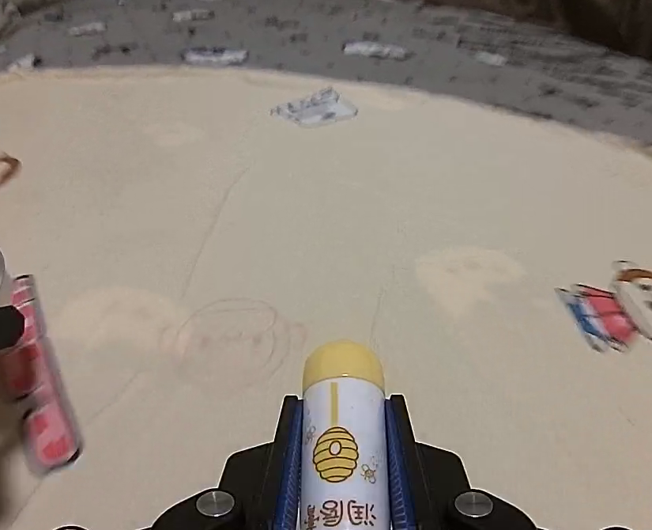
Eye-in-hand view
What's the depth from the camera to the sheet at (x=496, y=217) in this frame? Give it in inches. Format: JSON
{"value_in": 13.7}
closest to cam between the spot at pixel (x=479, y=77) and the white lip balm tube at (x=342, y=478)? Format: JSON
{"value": "white lip balm tube at (x=342, y=478)"}
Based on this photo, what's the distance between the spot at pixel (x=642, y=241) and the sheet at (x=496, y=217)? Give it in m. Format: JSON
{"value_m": 0.134}
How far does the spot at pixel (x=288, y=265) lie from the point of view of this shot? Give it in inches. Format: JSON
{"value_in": 11.7}
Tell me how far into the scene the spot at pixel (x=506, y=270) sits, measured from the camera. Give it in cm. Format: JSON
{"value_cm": 30.3}
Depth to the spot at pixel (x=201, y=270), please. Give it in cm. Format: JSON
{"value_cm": 28.9}
